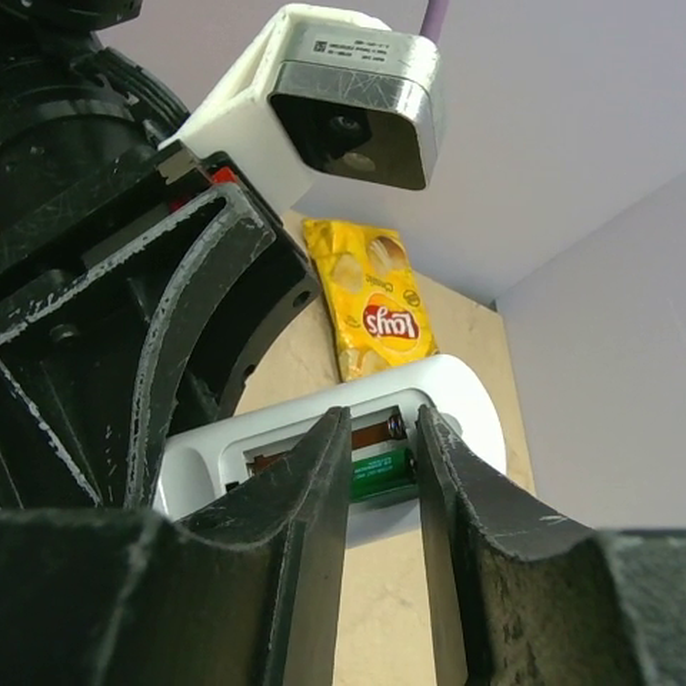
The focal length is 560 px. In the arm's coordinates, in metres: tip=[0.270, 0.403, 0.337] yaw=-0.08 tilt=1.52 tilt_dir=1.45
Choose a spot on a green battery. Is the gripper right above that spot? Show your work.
Green battery: at (378, 473)
Spot straight below the gripper: (380, 419)
Offset right in the picture ~ 0.001 m
Offset up in the picture ~ -0.015 m
Picture right, in the arm's axes = (cos(yaw), sin(yaw)) = (cos(-0.08), sin(-0.08)) = (0.997, -0.080)
Picture up, in the arm's axes = (-sin(yaw), cos(yaw)) = (0.080, 0.997)
Move = offset right * picture right + offset up * picture up = 0.001 * (0.997, -0.080) + (-0.015) * (0.080, 0.997) = (0.000, -0.015) m
New position = tip + move = (0.270, 0.403) + (0.000, -0.015) = (0.270, 0.388) m
Length of the move = sqrt(0.000**2 + (-0.015)**2) = 0.015 m
Lined up (within 0.02 m)? 0.015 < 0.02, so yes
